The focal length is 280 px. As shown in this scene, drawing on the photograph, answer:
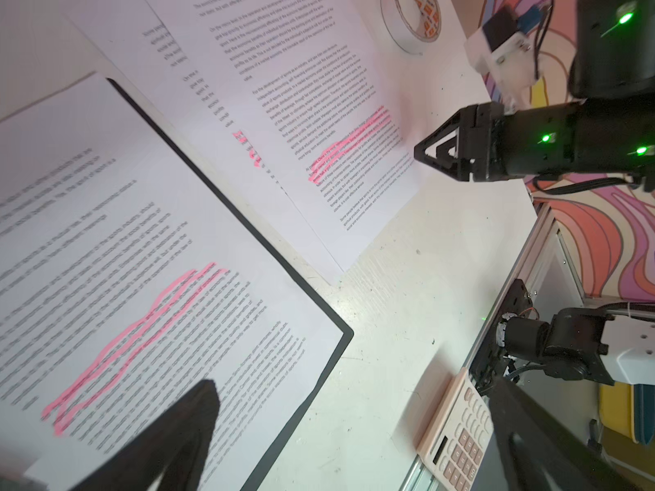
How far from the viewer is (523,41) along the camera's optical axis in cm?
23.1

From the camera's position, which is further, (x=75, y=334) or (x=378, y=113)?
(x=378, y=113)

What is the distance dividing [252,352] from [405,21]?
405 millimetres

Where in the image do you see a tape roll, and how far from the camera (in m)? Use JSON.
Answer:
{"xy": [409, 25], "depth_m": 0.342}

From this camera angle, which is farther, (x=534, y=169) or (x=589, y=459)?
(x=534, y=169)

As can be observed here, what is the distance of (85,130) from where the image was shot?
213 mm

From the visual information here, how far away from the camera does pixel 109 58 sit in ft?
0.728

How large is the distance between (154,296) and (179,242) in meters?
0.043

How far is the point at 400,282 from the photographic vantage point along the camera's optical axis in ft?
1.161

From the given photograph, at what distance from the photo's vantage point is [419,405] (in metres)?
0.364

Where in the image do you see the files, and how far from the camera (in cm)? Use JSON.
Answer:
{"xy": [124, 255], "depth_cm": 22.2}

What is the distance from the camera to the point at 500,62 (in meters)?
0.246

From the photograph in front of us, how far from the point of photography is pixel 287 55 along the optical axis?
289 millimetres

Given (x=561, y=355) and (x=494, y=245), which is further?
(x=494, y=245)

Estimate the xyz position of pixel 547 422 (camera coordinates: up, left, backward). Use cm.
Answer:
(-4.4, -5.8, -6.9)

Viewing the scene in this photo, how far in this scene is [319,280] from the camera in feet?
0.981

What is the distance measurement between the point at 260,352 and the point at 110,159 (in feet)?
0.623

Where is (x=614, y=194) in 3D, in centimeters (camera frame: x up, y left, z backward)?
(8.9, -53.9, -47.1)

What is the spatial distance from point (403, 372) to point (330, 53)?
0.375 meters
